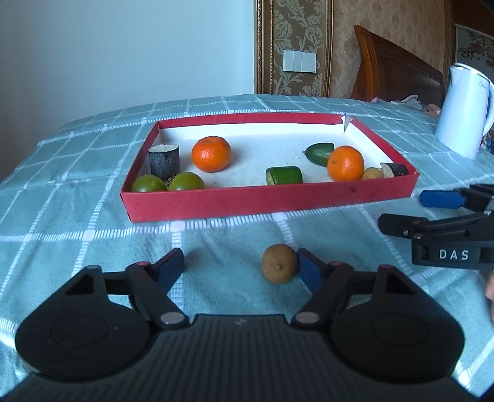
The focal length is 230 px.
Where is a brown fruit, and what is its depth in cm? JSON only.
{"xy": [280, 260], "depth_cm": 14.2}
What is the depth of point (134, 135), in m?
0.374
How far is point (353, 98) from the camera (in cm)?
109.0
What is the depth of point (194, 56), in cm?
71.8
